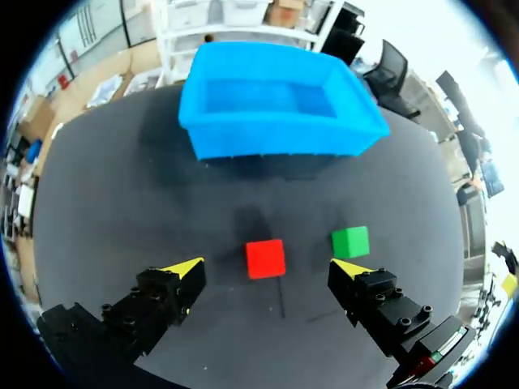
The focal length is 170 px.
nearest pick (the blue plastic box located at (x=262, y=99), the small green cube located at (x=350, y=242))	the small green cube
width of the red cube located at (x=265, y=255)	1.2 inches
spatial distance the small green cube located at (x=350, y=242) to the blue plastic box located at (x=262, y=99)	8.7 inches
